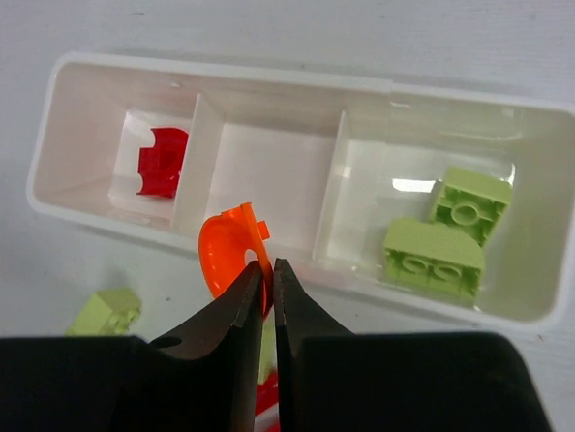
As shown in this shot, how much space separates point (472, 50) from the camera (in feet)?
0.746

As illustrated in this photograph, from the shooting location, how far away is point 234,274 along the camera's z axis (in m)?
0.159

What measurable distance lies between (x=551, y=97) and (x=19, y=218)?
1.255 feet

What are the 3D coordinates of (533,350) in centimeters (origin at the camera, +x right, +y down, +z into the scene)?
(13.5, 7.4, 20.9)

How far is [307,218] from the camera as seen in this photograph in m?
0.241

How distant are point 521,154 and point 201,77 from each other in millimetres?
176

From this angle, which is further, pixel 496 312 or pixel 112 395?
pixel 496 312

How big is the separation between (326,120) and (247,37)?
0.093 m

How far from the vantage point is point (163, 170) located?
0.810 feet

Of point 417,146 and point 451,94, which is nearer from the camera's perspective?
point 451,94

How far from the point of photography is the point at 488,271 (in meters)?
0.214

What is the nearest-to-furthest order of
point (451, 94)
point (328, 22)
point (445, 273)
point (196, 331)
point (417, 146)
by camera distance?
point (196, 331)
point (451, 94)
point (445, 273)
point (417, 146)
point (328, 22)

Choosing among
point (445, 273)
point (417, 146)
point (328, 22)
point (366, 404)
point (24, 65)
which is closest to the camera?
point (366, 404)

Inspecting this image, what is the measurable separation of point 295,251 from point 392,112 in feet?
0.330

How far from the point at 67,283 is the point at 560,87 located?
35.3cm

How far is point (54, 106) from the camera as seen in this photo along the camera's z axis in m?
0.228

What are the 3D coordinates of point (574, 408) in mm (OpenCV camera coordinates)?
(152, 102, 202)

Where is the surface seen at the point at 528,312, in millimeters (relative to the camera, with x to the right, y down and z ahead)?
(105, 42, 166)

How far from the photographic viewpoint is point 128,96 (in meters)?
0.262

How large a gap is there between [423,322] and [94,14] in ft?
1.085

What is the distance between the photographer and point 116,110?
0.892 feet

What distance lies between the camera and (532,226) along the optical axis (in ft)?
0.616

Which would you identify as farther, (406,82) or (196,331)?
(406,82)
